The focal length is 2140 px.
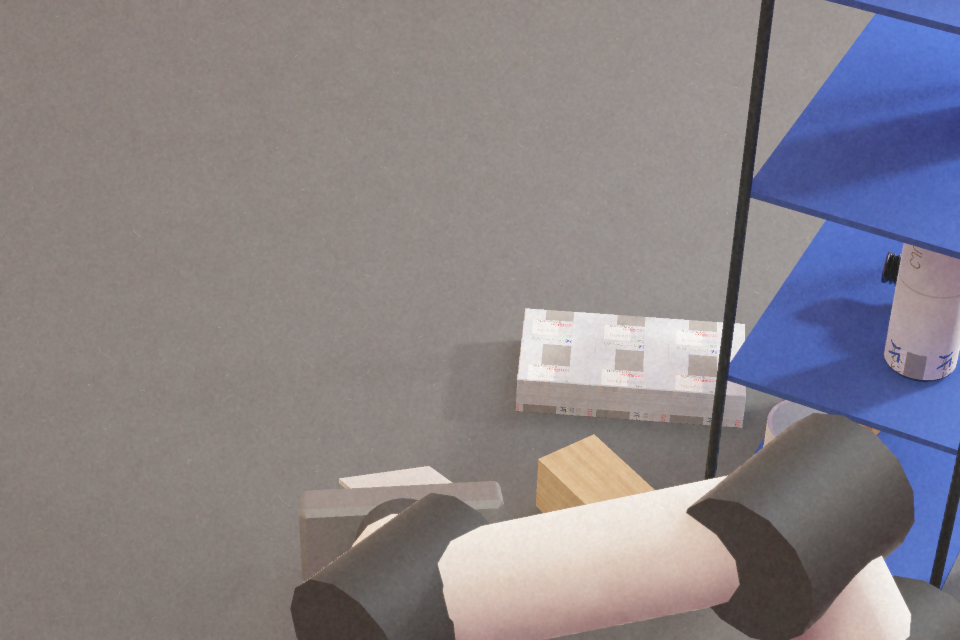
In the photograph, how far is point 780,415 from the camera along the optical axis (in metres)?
1.682

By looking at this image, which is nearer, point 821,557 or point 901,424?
point 821,557

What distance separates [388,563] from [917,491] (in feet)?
1.928

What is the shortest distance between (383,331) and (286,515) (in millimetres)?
246

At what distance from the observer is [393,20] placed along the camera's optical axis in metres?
2.300

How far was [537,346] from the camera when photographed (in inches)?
71.02

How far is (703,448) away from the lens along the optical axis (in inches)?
69.28

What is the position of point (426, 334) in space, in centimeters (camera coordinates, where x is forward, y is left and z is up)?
(187.0, 4.7, -1.3)

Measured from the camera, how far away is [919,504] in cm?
170.4

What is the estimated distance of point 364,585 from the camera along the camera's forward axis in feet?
4.189

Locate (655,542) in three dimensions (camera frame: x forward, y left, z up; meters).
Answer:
(1.271, -0.104, -0.132)

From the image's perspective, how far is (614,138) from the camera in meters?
2.127

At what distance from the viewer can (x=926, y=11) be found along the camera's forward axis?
1342 mm

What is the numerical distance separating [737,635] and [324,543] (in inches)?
13.38

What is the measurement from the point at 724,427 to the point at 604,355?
0.383 ft

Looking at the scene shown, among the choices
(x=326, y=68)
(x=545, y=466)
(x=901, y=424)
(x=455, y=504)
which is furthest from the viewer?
(x=326, y=68)

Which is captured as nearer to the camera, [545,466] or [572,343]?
[545,466]
